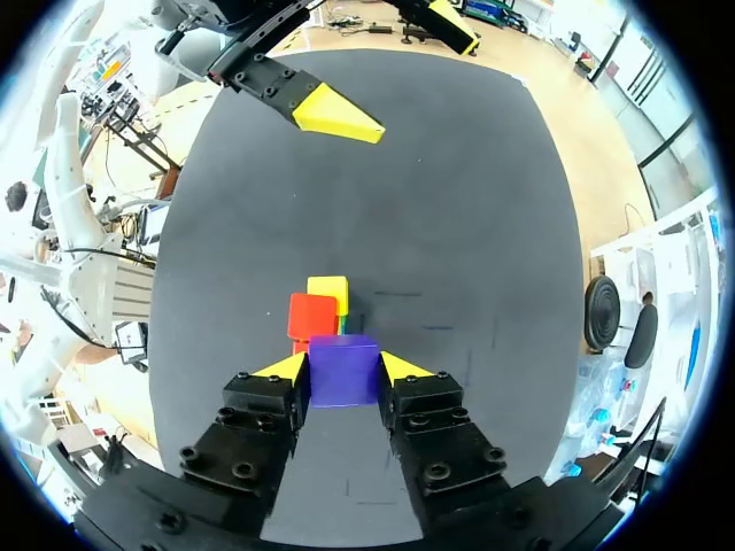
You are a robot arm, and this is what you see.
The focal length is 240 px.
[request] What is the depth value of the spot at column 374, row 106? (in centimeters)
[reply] 31.9 cm
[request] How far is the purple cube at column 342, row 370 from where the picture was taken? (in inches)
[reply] 3.6 in
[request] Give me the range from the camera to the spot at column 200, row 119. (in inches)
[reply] 53.7 in
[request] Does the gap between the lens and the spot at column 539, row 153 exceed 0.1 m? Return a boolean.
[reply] true
